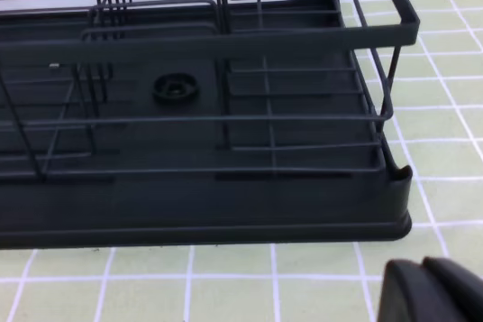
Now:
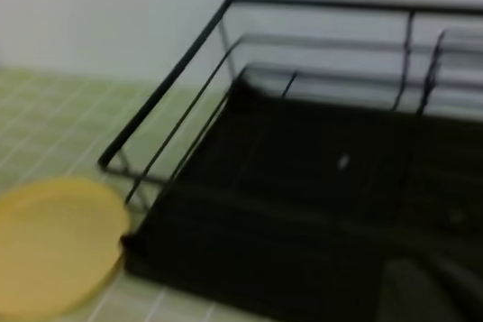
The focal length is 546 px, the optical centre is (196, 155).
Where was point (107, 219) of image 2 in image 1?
out of view
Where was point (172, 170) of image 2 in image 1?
out of view
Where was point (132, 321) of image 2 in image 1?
out of view
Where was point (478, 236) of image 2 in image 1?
[198, 102]
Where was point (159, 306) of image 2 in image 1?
out of view
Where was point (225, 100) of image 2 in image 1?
out of view
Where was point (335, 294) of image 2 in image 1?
[47, 186]
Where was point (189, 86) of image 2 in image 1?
out of view
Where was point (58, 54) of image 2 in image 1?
out of view
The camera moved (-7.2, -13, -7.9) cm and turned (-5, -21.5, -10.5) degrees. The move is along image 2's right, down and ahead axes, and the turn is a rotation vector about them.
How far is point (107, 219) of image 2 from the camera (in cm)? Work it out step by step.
Same point in image 1: out of view, so can't triangulate
Depth by eye ~ 55.7 cm
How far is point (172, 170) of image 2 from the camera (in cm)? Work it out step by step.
Same point in image 1: out of view, so can't triangulate
Depth by eye ~ 59.5 cm
